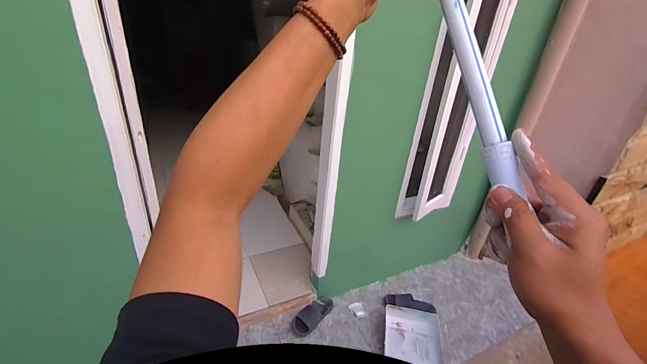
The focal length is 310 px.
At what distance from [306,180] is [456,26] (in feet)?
6.48

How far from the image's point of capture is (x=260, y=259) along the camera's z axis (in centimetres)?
183.1

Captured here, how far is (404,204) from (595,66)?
1.19 m

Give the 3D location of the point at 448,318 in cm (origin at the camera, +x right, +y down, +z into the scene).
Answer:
(69.7, 75.9, 174.5)

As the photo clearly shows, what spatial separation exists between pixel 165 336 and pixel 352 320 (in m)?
1.59

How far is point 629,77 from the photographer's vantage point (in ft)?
5.05

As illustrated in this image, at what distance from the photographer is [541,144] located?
6.108 ft

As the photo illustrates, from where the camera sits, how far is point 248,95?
10.64 inches

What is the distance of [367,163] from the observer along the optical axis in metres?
1.70

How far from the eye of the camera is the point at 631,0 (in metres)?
1.42

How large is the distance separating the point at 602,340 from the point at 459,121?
153.9 centimetres

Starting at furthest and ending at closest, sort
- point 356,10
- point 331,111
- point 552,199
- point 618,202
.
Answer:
point 618,202 > point 331,111 > point 356,10 > point 552,199

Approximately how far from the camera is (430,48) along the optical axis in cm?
134.5

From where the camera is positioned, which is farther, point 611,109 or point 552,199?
point 611,109

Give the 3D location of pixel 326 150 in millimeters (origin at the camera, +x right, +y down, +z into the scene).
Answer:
(13, -136, 1374)

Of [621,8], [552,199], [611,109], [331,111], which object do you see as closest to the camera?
[552,199]

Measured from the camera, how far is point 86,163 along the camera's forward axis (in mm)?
1839

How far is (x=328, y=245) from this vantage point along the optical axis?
5.122 feet

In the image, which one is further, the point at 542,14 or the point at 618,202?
the point at 618,202

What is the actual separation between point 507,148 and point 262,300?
62.82 inches

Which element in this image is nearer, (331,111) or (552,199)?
(552,199)

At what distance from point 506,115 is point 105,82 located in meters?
1.90

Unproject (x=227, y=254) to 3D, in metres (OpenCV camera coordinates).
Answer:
(-0.081, 0.061, 0.265)
